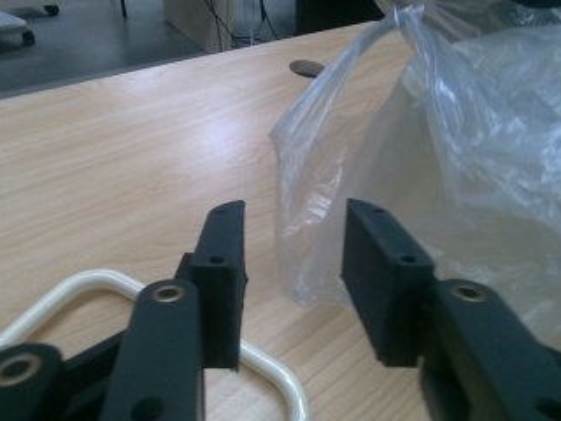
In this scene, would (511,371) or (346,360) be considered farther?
(346,360)

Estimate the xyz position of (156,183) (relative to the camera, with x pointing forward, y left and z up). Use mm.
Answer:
(302, 100, 22)

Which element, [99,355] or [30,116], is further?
[30,116]

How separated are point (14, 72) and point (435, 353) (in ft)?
5.891

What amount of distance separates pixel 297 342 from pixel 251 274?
0.054 meters

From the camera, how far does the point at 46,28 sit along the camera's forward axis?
65.86 inches

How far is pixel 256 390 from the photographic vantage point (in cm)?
20.4

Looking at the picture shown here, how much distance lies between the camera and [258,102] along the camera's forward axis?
0.411 metres

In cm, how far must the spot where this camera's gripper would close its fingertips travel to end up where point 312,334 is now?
13.7

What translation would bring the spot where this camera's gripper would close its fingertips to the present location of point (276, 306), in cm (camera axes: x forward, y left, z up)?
(12.8, 0.6, -5.3)

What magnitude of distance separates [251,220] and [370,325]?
0.211 meters

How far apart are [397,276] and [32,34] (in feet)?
6.564

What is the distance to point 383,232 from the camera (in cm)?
8.6

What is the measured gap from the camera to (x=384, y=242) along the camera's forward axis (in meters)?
0.082

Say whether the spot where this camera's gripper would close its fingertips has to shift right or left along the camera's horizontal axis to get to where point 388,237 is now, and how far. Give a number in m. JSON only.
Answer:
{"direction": "right", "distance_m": 0.021}

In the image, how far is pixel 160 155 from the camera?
32.7 centimetres

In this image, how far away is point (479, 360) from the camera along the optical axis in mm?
54

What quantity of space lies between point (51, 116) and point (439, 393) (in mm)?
384

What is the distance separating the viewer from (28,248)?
241 millimetres

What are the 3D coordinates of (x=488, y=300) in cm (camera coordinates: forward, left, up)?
(6.7, -3.6, -1.6)

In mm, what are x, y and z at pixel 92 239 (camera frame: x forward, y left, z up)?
(254, 130, -20)

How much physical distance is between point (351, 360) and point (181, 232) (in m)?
0.141

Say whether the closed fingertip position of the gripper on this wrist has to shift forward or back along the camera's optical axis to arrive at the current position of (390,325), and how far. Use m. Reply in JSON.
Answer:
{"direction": "back", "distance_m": 0.037}

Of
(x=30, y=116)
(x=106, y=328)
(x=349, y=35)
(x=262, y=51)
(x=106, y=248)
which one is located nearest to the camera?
(x=106, y=328)

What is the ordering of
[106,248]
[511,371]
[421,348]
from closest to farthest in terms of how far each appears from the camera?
[511,371] → [421,348] → [106,248]

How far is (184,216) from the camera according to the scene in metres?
0.282

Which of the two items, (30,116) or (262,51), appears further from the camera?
(262,51)
